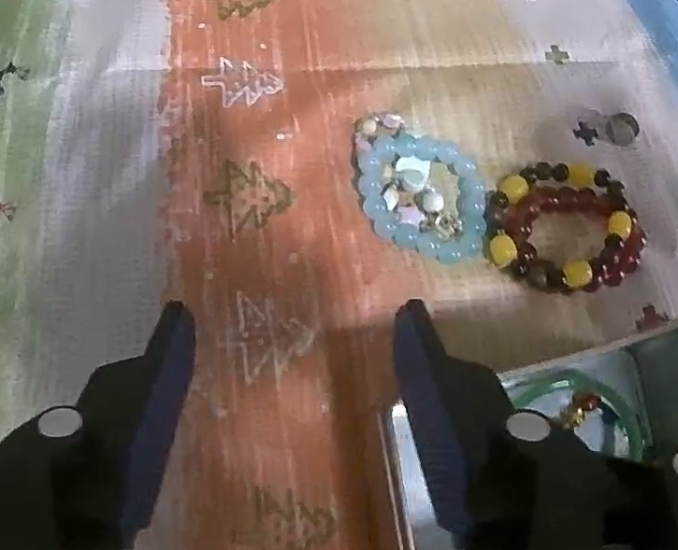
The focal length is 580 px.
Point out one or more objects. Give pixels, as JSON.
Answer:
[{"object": "red-and-yellow bead bracelet", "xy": [562, 235]}, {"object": "pale blue bracelet", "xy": [412, 193]}]

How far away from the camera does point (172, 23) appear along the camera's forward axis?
0.29 m

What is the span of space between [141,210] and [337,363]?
0.370 feet

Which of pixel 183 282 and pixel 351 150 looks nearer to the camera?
pixel 183 282

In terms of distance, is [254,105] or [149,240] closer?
[149,240]

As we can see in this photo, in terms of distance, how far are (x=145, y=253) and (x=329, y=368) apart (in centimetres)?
9.5

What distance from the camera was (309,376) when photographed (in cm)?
23.8

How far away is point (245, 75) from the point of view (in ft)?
0.94

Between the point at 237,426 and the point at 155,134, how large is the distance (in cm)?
14.6

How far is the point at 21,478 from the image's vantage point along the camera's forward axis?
0.215 ft

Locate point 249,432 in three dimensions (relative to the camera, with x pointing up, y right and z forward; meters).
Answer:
(-0.065, -0.035, 0.225)

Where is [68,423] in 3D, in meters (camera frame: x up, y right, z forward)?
(-0.023, -0.039, 0.077)

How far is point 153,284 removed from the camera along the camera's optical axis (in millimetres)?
242

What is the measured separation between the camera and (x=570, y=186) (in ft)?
0.94

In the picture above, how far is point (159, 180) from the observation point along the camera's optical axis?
0.854 ft

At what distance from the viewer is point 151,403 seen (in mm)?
87

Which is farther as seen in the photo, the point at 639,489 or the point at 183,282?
the point at 183,282

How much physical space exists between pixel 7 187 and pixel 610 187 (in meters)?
0.31
